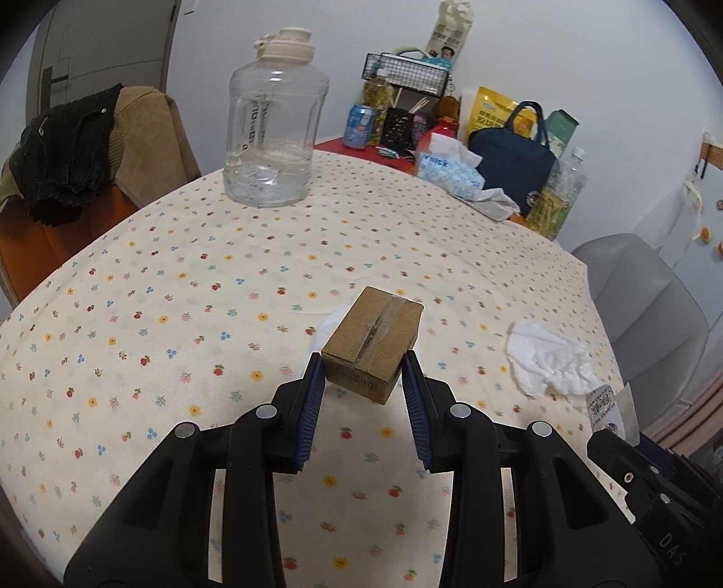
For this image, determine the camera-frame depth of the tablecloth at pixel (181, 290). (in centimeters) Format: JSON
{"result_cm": 19.5}
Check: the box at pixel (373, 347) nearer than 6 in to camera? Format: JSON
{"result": true}
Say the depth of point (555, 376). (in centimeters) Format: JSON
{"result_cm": 18.9}
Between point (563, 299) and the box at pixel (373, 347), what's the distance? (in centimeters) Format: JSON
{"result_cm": 37.8}
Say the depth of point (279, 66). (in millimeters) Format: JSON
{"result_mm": 219}
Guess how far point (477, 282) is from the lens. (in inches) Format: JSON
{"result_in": 12.0}
